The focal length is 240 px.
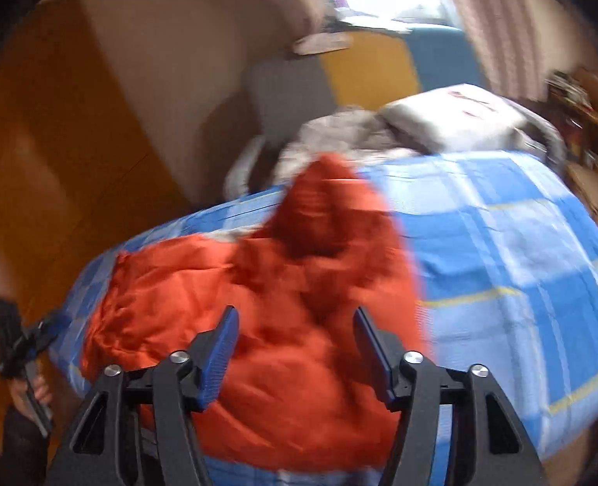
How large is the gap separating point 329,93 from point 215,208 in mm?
699

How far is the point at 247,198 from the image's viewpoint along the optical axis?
1.821 ft

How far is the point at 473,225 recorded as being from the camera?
27.7 centimetres

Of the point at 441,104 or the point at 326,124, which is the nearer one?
the point at 441,104

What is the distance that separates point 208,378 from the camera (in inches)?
2.70

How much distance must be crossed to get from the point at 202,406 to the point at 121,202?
5.007 feet

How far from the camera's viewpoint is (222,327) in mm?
96

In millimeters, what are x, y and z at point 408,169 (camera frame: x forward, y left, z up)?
(407, -207, 141)

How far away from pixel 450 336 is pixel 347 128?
77.9 centimetres

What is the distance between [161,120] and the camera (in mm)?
1272

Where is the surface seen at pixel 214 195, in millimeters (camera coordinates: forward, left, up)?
(1676, 625, 356)

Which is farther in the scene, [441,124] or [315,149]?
[315,149]

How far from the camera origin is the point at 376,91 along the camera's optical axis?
0.817 metres

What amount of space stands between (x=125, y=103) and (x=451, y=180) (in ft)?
6.310

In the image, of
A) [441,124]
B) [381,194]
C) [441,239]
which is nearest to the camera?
[441,239]

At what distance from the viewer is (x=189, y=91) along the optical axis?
3.770ft

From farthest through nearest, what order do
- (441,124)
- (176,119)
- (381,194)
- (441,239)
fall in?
(176,119), (441,124), (381,194), (441,239)

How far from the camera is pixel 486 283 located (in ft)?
0.700

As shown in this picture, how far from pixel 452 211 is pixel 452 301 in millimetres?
156

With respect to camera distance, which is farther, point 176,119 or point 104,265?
point 176,119

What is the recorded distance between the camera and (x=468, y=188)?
327 mm

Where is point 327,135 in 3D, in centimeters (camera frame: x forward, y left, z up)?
(79.3, -10.2, 38.2)

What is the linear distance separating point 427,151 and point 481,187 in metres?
0.325
